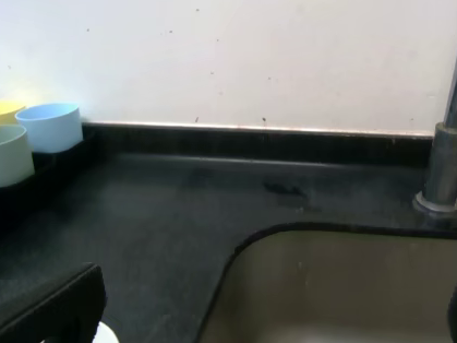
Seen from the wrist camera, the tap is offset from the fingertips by 18.5 cm right.
